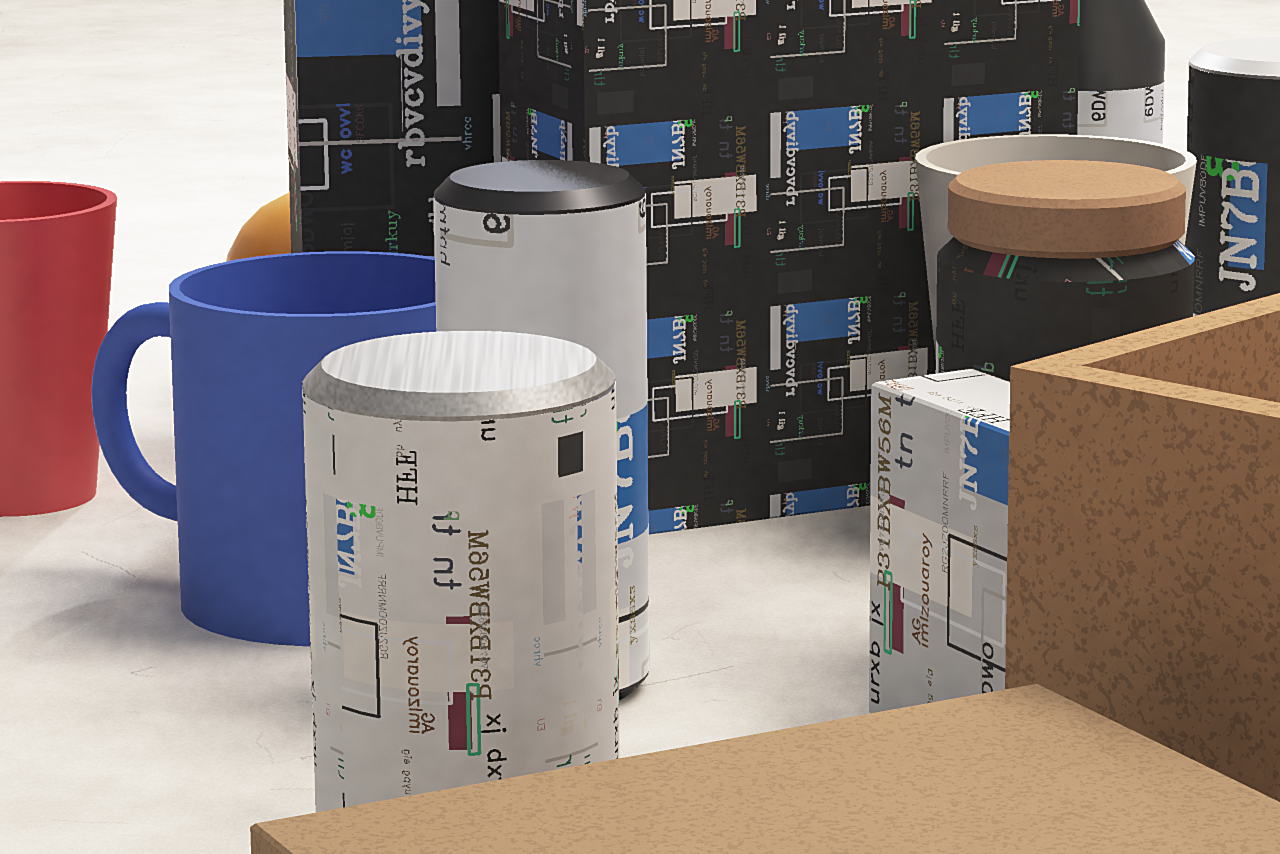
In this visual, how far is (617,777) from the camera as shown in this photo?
0.711 m

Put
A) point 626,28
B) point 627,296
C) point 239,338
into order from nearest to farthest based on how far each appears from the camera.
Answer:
point 627,296
point 239,338
point 626,28

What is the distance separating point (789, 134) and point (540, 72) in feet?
0.247

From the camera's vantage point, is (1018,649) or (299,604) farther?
(299,604)

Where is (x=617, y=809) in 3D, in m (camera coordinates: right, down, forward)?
(-0.004, 0.071, 0.694)

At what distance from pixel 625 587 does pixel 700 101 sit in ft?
0.639

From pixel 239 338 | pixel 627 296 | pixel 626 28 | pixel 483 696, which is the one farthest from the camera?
pixel 626 28

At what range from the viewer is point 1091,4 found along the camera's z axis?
4.440 ft

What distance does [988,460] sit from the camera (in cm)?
87.6

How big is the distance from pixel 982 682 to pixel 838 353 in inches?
9.52

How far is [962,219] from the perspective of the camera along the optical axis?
94.3 centimetres

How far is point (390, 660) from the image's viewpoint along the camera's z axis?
77.0 cm

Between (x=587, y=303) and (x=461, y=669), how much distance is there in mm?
170

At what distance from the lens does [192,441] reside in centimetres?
100.4

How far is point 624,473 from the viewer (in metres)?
0.932

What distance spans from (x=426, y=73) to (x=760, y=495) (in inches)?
6.65

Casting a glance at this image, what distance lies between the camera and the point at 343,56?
45.09 inches

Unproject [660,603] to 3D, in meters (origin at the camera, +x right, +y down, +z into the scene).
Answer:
(0.006, 0.049, 1.035)

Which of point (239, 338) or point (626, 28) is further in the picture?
point (626, 28)

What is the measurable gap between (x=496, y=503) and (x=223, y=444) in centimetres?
24.8

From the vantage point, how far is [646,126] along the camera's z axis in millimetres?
1073

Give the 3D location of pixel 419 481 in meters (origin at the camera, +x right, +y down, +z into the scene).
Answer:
(-0.045, 0.011, 0.758)

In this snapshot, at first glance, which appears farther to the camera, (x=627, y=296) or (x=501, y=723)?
(x=627, y=296)
